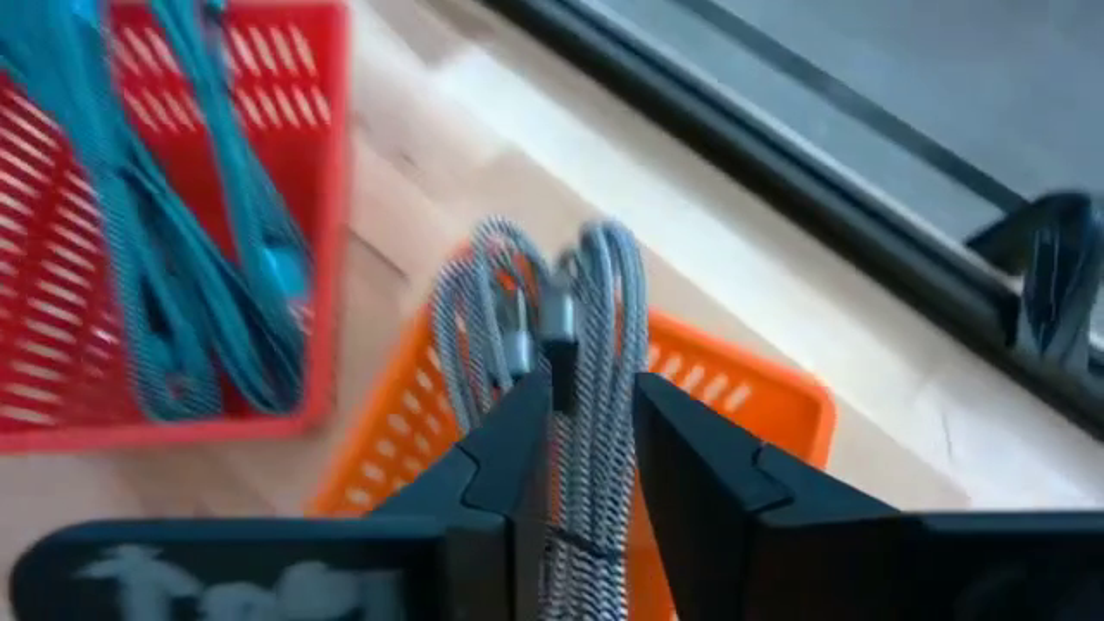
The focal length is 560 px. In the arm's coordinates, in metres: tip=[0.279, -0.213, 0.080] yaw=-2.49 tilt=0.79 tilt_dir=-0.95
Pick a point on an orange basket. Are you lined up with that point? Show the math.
Orange basket: pixel (758, 406)
Spot straight below the gripper: (597, 416)
Offset right in the picture ~ 0.049 m
Offset up in the picture ~ 0.012 m
Picture right, in the arm's axes = (cos(yaw), sin(yaw)) = (cos(-2.49), sin(-2.49)) = (-0.795, -0.606)
Picture up, in the arm's axes = (-sin(yaw), cos(yaw)) = (0.606, -0.795)
Move = offset right * picture right + offset up * picture up = 0.049 * (-0.795, -0.606) + 0.012 * (0.606, -0.795) = (-0.032, -0.039) m
Goal = tip + move = (0.279, -0.213) + (-0.032, -0.039) = (0.247, -0.252) m
Distance to move = sqrt((-0.032)**2 + (-0.039)**2) = 0.050 m
Lined up (within 0.02 m)? 0.050 >= 0.02, so no
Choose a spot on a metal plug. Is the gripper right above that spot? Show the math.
Metal plug: pixel (556, 319)
Spot straight below the gripper: (597, 416)
Offset right in the picture ~ -0.008 m
Offset up in the picture ~ 0.020 m
Picture right, in the arm's axes = (cos(yaw), sin(yaw)) = (cos(-2.49), sin(-2.49)) = (-0.795, -0.606)
Picture up, in the arm's axes = (-sin(yaw), cos(yaw)) = (0.606, -0.795)
Move = offset right * picture right + offset up * picture up = -0.008 * (-0.795, -0.606) + 0.020 * (0.606, -0.795) = (0.018, -0.011) m
Goal = tip + move = (0.279, -0.213) + (0.018, -0.011) = (0.297, -0.224) m
Distance to move = sqrt(0.018**2 + (-0.011)**2) = 0.021 m
Lined up (within 0.02 m)? 0.021 >= 0.02, so no
